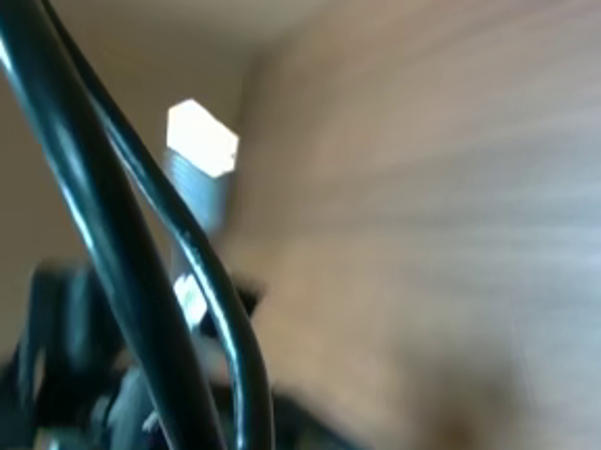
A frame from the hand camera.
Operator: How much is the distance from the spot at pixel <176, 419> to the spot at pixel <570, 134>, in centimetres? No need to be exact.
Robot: roughly 35 centimetres
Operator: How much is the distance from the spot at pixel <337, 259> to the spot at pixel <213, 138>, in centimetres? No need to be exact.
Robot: roughly 45 centimetres
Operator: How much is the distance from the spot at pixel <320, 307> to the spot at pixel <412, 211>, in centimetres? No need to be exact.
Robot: roughly 13 centimetres
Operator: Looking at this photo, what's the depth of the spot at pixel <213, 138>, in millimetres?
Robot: roughly 974 millimetres
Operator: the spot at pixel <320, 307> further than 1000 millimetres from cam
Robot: no
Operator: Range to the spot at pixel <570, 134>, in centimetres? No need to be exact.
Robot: roughly 38 centimetres
